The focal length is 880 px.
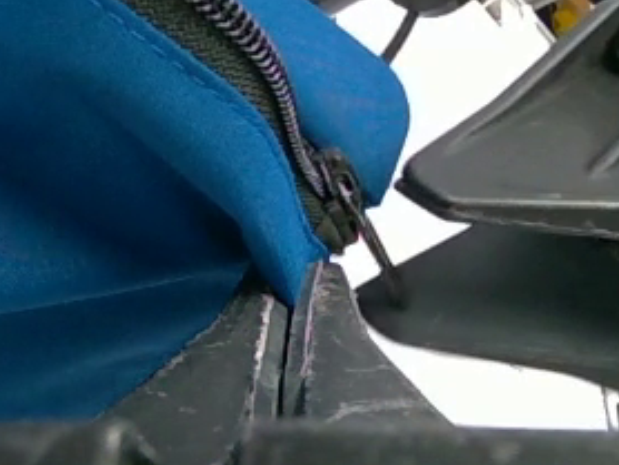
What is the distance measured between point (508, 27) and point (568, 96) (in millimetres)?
707

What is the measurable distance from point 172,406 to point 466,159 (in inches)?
3.45

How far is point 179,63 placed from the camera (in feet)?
0.395

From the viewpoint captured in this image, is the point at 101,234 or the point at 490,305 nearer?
the point at 101,234

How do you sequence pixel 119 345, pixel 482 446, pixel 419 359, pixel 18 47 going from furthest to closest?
pixel 419 359 → pixel 119 345 → pixel 18 47 → pixel 482 446

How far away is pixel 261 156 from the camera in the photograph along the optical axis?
0.412ft

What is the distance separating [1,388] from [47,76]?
0.182 ft

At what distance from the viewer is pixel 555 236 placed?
0.628 feet

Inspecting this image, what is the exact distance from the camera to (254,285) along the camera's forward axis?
12.9 centimetres

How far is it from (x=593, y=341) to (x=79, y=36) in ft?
0.383

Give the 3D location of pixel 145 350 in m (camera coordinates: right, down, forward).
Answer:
(-0.026, 0.019, 0.141)

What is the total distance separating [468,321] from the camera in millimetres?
170

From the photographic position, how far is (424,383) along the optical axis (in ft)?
1.706

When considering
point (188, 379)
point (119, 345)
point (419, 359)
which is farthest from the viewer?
point (419, 359)

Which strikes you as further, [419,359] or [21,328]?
[419,359]

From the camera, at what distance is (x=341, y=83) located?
0.154 meters

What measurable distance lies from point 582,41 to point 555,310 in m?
0.059

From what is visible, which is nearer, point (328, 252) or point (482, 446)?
point (482, 446)

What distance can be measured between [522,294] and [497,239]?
15 mm

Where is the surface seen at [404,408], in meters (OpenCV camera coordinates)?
(0.009, 0.017, 0.085)

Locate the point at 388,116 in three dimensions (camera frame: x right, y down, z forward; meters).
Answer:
(0.014, -0.021, 0.157)

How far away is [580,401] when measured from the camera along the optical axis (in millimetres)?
698

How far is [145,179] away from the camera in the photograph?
0.132m
